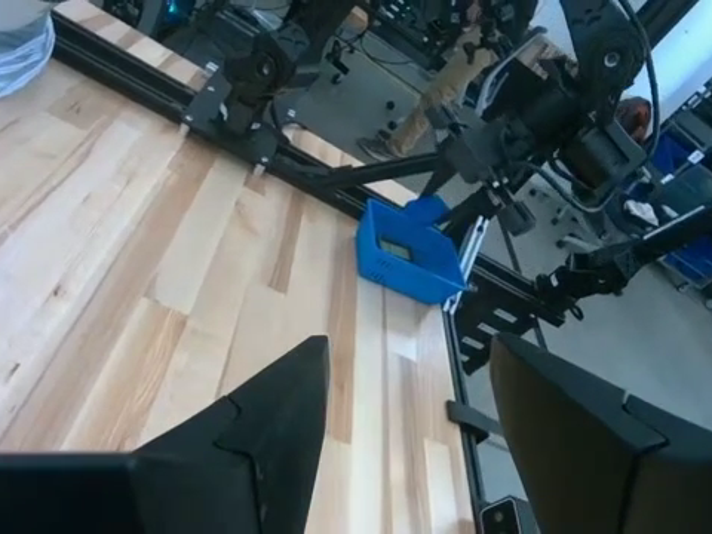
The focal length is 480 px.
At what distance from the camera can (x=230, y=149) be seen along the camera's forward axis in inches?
25.71

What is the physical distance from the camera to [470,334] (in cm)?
86.8

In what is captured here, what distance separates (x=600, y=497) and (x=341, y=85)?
3.606 m

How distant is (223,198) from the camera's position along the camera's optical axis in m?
0.595

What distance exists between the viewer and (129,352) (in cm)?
39.3

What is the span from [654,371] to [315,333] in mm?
3412

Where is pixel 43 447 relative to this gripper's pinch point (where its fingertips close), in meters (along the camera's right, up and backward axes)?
(-0.218, -0.098, -0.207)

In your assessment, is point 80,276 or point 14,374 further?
point 80,276

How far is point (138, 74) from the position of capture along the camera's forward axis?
64.9 centimetres

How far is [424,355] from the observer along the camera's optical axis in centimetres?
60.2

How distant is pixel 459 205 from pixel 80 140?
50.1cm

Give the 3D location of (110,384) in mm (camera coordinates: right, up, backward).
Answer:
(-185, -89, -367)

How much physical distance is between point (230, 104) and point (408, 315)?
0.366 meters

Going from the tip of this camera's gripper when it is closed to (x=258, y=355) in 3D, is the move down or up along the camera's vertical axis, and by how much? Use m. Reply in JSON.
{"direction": "down", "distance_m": 0.064}

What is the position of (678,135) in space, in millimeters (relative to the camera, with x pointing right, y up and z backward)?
(2989, 1216, -4314)

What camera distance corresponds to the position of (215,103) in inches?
26.06

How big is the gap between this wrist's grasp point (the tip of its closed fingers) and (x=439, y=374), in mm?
504

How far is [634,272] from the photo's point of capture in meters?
0.755

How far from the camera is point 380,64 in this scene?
395.5 centimetres

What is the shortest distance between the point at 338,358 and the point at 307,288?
9.6 cm

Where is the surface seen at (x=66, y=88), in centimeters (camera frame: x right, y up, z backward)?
(-34.1, 21.0, -57.3)

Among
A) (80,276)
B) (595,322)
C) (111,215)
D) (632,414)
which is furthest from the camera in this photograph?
(595,322)

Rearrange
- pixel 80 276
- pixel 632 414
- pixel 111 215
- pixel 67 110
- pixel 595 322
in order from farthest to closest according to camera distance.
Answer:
pixel 595 322 > pixel 67 110 > pixel 111 215 > pixel 80 276 > pixel 632 414

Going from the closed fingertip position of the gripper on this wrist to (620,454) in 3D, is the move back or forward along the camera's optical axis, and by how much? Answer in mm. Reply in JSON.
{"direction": "back", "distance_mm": 50}

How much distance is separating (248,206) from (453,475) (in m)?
0.394

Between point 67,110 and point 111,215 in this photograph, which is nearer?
point 111,215

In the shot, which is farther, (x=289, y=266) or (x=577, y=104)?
(x=289, y=266)
